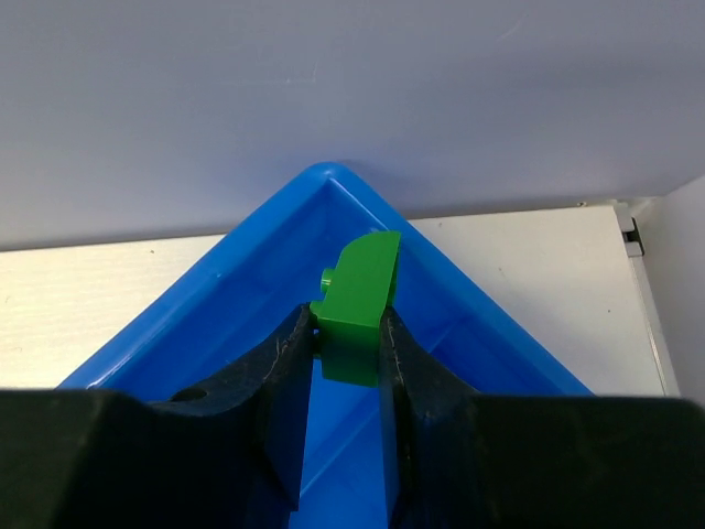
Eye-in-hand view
What's the distance from my viewpoint to pixel (x=421, y=90) in centimetres? Use a full sentence.
The estimated depth of pixel (x=421, y=90) from the camera is 15.7 cm.

how far away is pixel (x=619, y=22) from the camera in this shot
Report lengths in centimetres. Use a full sentence.
Relative to the camera, pixel (x=619, y=22) sits at a depth of 13.5 cm.

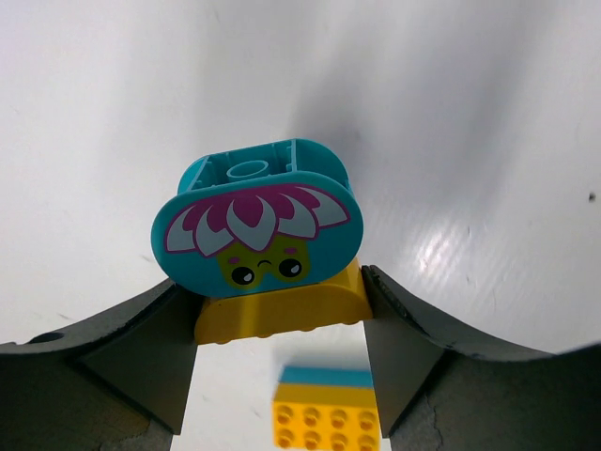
What's the distance from my viewpoint to pixel (x=384, y=161) in centimetres? Use a full sentence.
The estimated depth of pixel (x=384, y=161) from the camera is 21.7 cm.

how far away is pixel (x=387, y=388) from the camera in this shot
Report lengths in centimetres. Use a full sentence.
Relative to the camera, pixel (x=387, y=388) sits at a depth of 10.5 cm.

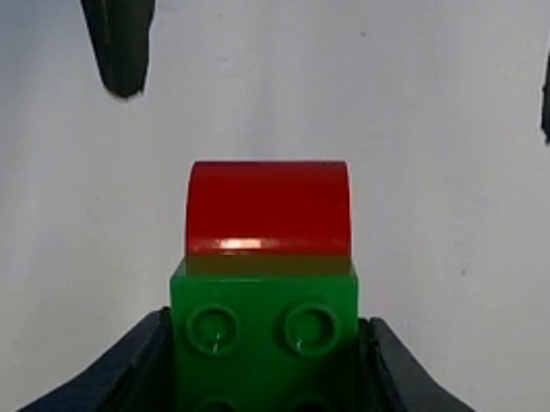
What's the distance from my viewpoint to pixel (x=398, y=232) in centimetres? Use a full sentence.
The estimated depth of pixel (x=398, y=232) from the camera is 44.3 cm.

how far away is pixel (x=164, y=309) from the camera in this shot
Report lengths in centimetres. Use a full sentence.
Relative to the camera, pixel (x=164, y=309) sits at a depth of 14.4 cm.

